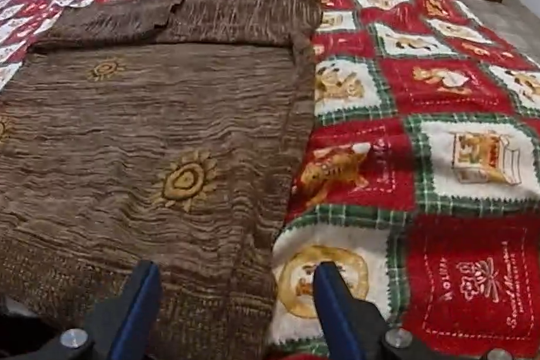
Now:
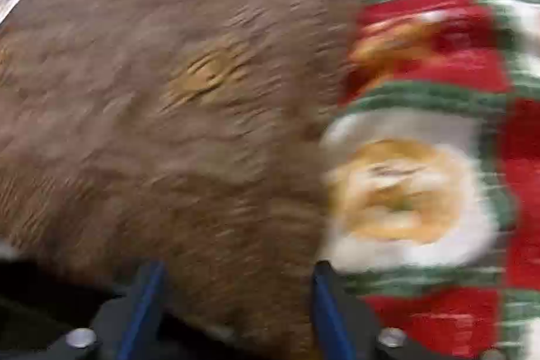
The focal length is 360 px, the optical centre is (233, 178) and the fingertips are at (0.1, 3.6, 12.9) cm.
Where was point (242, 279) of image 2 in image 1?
[211, 343]
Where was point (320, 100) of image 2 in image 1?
[271, 216]
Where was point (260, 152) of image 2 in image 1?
[225, 258]
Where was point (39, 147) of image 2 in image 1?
[48, 230]
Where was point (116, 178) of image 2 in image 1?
[117, 267]
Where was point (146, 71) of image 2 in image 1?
[136, 172]
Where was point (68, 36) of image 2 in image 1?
[65, 121]
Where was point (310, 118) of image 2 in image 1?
[262, 231]
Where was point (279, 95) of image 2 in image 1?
[240, 214]
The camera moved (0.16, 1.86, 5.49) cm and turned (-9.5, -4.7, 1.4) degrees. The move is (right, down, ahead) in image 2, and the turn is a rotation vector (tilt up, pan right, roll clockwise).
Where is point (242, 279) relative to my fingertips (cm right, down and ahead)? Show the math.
Match in image 1: (211, 343)
Lens distortion: too large to triangulate
Estimated depth: about 11.8 cm
Right of the camera = (x - centre x) * depth / focal length = (242 - 233) * 11.8 / 360 = 0.3 cm
Down from the camera = (y - centre y) * depth / focal length = (279 - 178) * 11.8 / 360 = 3.3 cm
From the fingertips = (right, down, depth) - fingertips = (0.3, 3.3, 11.8) - (0.1, 3.6, 12.9) = (0.2, -0.3, -1.1) cm
Between the fingers? yes
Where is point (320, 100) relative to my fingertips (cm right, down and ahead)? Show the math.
Match in image 1: (271, 216)
Lens distortion: small
With the camera's turn undone = (271, 216) rotated by (9.5, 4.7, -1.4) degrees = (301, 155)
Parallax in y = 155 - 100 = 55 px
Pixels from centre = 155 - 178 = -23 px
Depth = (focal length * move down - pixels from centre * move ahead) / parallax = (360 * 1.86 - (-23) * 5.49) / 55 = (669.6 - (-126.27)) / 55 = 795.87 / 55 = 14.5 cm
Right of the camera: about 3.6 cm
Down from the camera: about -3.3 cm
From the fingertips = (right, down, depth) - fingertips = (3.6, -3.3, 14.5) - (0.1, 3.6, 12.9) = (3.5, -6.9, 1.6) cm
Between the fingers? no
